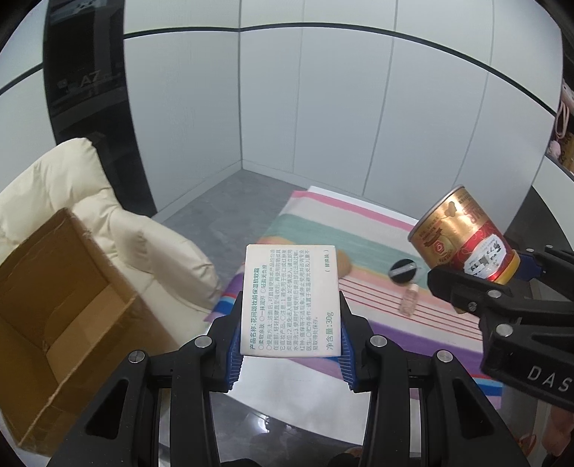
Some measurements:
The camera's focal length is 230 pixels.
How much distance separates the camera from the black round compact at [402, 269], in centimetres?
Around 39.4 centimetres.
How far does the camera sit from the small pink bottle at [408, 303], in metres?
Estimated at 0.354 metres.
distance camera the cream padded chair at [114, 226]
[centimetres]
That's 41.2 centimetres.
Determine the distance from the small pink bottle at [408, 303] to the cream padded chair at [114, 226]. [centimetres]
It's about 62.6 centimetres.
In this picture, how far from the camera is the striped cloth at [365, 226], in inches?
Close to 20.4 inches.
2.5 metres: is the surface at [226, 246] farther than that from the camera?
no
